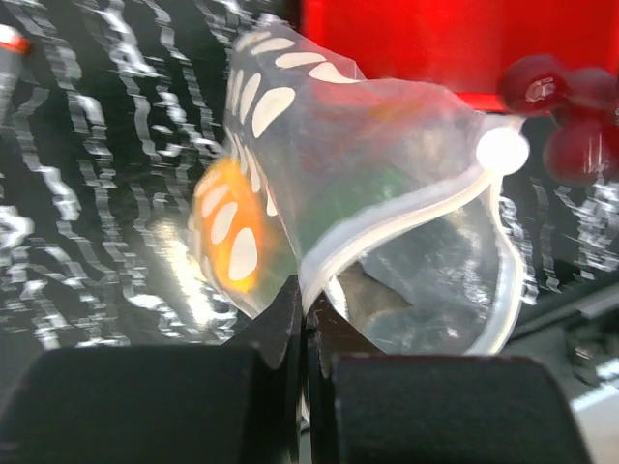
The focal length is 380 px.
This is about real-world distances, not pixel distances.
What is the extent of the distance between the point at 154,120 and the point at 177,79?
0.143ft

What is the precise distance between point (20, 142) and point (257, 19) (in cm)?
24.2

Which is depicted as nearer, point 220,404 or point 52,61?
point 220,404

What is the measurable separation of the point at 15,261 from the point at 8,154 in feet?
0.32

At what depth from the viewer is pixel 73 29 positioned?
0.33 metres

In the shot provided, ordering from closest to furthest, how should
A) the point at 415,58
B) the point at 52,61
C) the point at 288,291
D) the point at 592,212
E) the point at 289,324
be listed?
the point at 289,324
the point at 288,291
the point at 52,61
the point at 415,58
the point at 592,212

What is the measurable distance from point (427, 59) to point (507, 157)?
30.5cm

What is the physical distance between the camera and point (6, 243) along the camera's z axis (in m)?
0.35

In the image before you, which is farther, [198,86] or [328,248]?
[198,86]

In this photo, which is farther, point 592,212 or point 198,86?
point 592,212

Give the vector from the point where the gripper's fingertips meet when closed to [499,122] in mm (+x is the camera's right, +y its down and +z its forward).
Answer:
(66, -58, -22)

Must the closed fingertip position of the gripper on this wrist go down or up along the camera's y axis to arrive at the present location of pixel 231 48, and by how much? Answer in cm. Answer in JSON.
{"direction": "up", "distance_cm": 19.4}

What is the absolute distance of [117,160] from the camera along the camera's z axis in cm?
35.1

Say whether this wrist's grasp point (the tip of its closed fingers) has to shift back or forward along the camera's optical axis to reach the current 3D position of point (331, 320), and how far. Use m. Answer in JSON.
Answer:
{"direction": "back", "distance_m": 0.050}

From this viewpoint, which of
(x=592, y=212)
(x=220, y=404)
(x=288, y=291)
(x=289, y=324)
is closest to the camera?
(x=220, y=404)

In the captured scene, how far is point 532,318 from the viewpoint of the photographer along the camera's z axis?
466 mm

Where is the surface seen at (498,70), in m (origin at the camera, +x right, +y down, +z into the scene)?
(0.200, -0.176, 0.398)

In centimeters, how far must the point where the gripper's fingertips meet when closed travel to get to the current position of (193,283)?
26.4

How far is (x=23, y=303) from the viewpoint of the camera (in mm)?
357

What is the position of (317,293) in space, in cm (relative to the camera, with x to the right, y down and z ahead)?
(0.2, 1.8, 11.8)

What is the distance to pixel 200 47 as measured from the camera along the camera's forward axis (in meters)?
0.35

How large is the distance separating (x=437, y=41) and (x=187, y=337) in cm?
40.0

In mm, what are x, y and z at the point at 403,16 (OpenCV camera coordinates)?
(92, -217, 371)

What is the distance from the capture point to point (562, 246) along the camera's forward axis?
1.494ft

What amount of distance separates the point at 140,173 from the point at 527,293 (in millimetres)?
457

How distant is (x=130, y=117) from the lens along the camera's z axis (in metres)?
0.35

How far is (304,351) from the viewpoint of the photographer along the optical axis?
7.7 centimetres
